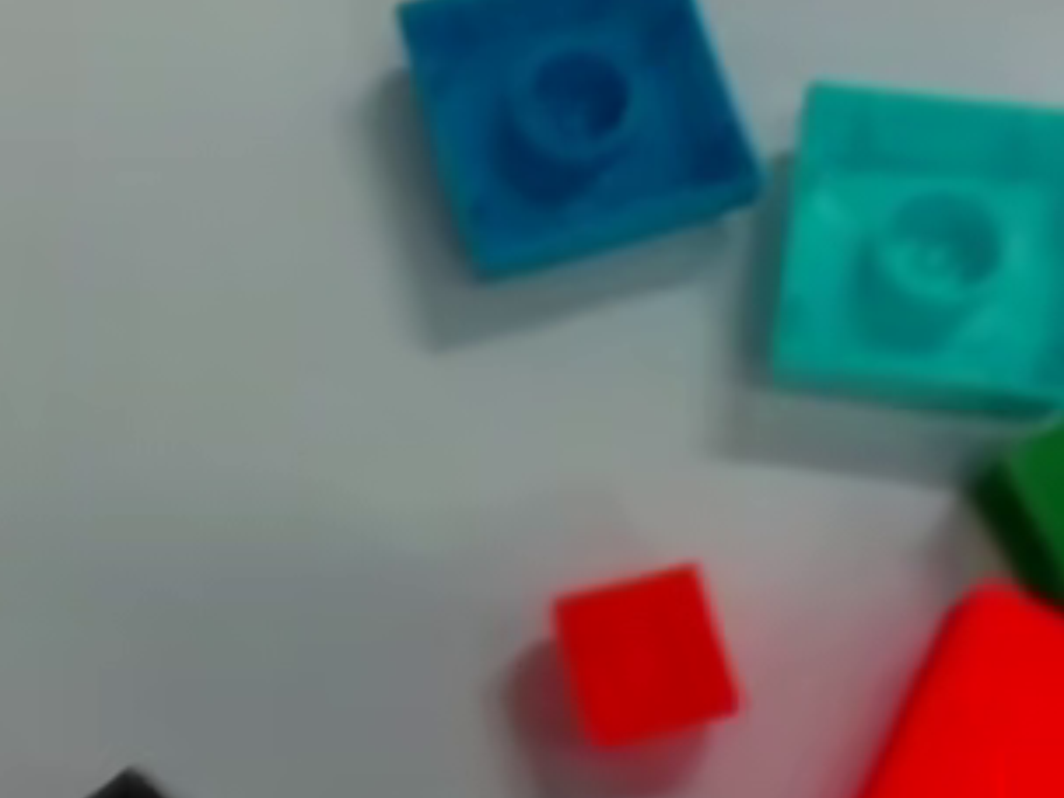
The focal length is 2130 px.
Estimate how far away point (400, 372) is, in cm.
23.0
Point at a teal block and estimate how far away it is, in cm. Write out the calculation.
Location: (946, 222)
Opposite edges: (929, 403), (961, 104)
Span in the image = √((961 − 929)² + (403 − 104)²) = 301 px
Physical span ≈ 3.2 cm
Distance = focal length × physical span ÷ span in the image = 2130 × 3.2 ÷ 301 = 22.6 cm
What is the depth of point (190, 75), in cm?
24.3
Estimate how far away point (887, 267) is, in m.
0.22
